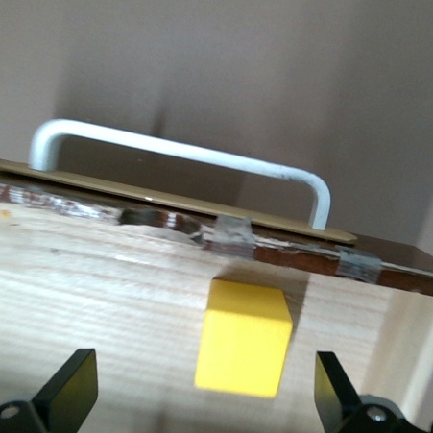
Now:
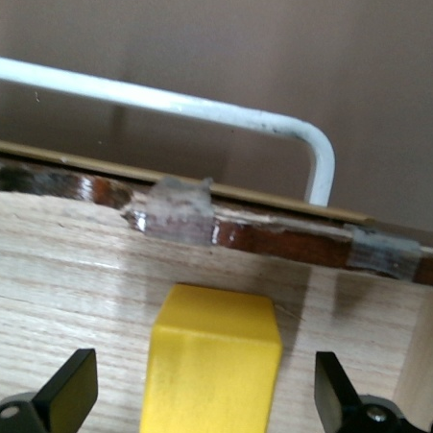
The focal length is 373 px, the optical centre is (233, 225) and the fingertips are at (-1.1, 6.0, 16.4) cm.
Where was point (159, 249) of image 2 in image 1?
[202, 254]
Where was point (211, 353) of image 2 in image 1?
[245, 329]
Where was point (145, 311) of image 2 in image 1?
[190, 298]
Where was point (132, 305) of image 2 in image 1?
[181, 294]
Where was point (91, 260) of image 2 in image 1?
[151, 261]
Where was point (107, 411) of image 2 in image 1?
[158, 371]
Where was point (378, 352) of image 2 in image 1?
[359, 330]
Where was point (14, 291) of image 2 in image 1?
[94, 283]
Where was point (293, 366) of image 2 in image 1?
[297, 339]
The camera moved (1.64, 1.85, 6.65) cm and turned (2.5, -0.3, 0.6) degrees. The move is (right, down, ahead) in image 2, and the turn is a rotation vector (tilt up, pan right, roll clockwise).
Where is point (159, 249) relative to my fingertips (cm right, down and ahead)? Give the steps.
Same point in image 1: (202, 254)
Lens distortion: small
Without the rotation = (202, 254) rotated by (-2.5, 0.3, -0.6) degrees = (204, 271)
Shift in x = 204 − 159 = 45 px
Pixels from centre = 204 − 233 = -29 px
Depth = (focal length × move right − pixels from centre × move ahead) ÷ shift = (373 × 1.64 − (-29) × 6.65) ÷ 45 = (611.72 − (-192.85)) ÷ 45 = 804.57 ÷ 45 = 17.9 cm
Right of the camera = (x − centre x) × depth ÷ focal length = (159 − 233) × 17.9 ÷ 373 = -3.6 cm
Down from the camera = (y − centre y) × depth ÷ focal length = (249 − 225) × 17.9 ÷ 373 = 1.2 cm
From the fingertips = (right, down, depth) − fingertips = (-3.6, 1.2, 17.9) − (-1.1, 6.0, 16.4) = (-2.5, -4.8, 1.5) cm
Between the fingers? no
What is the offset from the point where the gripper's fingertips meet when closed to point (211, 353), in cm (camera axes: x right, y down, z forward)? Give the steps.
Same point in image 1: (245, 329)
Lens distortion: small
Without the rotation = (245, 329) rotated by (-2.5, 0.3, -0.6) degrees = (248, 347)
Shift in x = 248 − 211 = 37 px
Pixels from centre = 248 − 233 = 15 px
Depth = (focal length × move right − pixels from centre × move ahead) ÷ shift = (373 × 1.64 − 15 × 6.65) ÷ 37 = (611.72 − 99.75) ÷ 37 = 511.97 ÷ 37 = 13.8 cm
Right of the camera = (x − centre x) × depth ÷ focal length = (211 − 233) × 13.8 ÷ 373 = -0.8 cm
Down from the camera = (y − centre y) × depth ÷ focal length = (353 − 225) × 13.8 ÷ 373 = 4.7 cm
From the fingertips = (right, down, depth) − fingertips = (-0.8, 4.7, 13.8) − (-1.1, 6.0, 16.4) = (0.3, -1.3, -2.6) cm
Between the fingers? maybe
